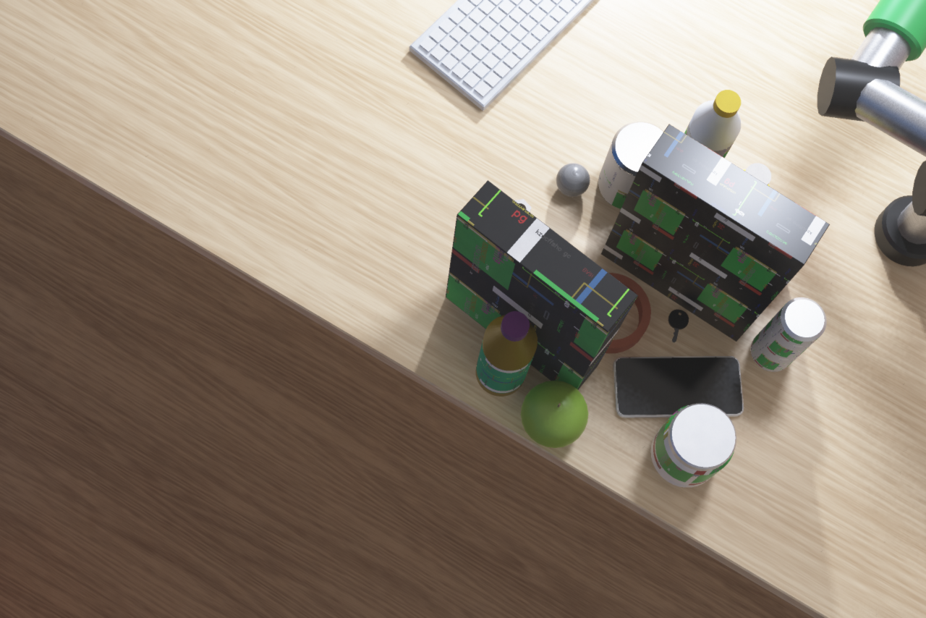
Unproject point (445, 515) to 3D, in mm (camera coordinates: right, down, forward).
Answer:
(-32, 374, 2317)

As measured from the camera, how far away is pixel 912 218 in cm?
156.2

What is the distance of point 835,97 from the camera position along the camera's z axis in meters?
1.40

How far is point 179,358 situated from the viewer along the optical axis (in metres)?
2.38

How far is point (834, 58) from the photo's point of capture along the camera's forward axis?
1417mm

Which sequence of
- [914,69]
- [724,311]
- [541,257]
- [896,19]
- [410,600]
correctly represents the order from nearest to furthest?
[541,257] → [896,19] → [724,311] → [914,69] → [410,600]

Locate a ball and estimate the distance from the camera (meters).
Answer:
[573, 179], 1.591 meters

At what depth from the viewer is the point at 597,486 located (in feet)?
5.01

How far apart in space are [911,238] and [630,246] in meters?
0.36

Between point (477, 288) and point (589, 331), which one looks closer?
point (589, 331)

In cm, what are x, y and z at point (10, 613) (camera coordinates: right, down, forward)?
(-78.6, 52.8, 221.9)

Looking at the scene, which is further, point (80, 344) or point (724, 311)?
point (80, 344)

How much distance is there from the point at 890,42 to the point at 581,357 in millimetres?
489

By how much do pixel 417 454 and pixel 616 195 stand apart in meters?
0.91

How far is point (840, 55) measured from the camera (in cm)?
171.8

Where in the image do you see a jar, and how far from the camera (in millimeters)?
(694, 445), 1431 millimeters

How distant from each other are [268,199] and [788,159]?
67.4 cm

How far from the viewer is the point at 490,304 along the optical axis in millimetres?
1478

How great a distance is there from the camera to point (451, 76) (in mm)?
1658
